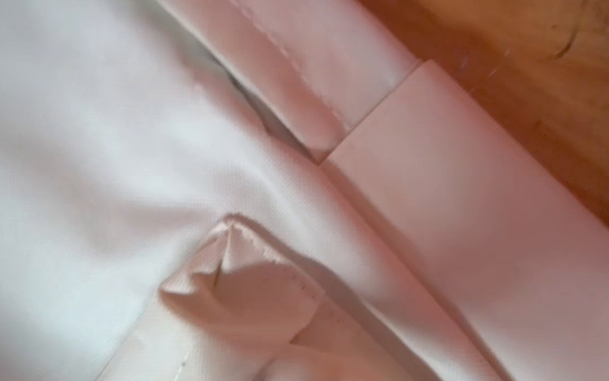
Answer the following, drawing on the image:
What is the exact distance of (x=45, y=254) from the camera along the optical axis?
0.416 ft

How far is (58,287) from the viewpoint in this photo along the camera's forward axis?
12.8 centimetres

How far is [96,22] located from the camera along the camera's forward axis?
4.73 inches

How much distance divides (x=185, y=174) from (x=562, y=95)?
139 mm

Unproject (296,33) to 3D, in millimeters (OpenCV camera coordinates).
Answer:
(-3, -49, 131)

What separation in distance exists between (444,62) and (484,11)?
0.021 metres

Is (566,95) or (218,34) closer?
(218,34)

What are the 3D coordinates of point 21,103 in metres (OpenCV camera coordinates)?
(-0.097, -0.028, 0.126)

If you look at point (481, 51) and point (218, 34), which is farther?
point (481, 51)

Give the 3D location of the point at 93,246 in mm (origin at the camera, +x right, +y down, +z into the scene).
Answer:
(-72, 18, 125)

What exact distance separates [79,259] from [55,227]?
1.3cm

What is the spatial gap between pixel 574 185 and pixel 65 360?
20.2 cm

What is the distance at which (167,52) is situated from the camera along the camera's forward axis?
11.7 centimetres

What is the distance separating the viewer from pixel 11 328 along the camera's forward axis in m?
0.135

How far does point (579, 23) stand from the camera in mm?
145

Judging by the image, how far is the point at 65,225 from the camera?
0.125m

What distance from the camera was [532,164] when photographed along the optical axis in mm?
138

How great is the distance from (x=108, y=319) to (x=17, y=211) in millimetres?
47

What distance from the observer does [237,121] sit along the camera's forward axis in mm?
115

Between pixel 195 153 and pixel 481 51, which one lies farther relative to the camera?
pixel 481 51

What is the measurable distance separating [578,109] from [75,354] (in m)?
0.204
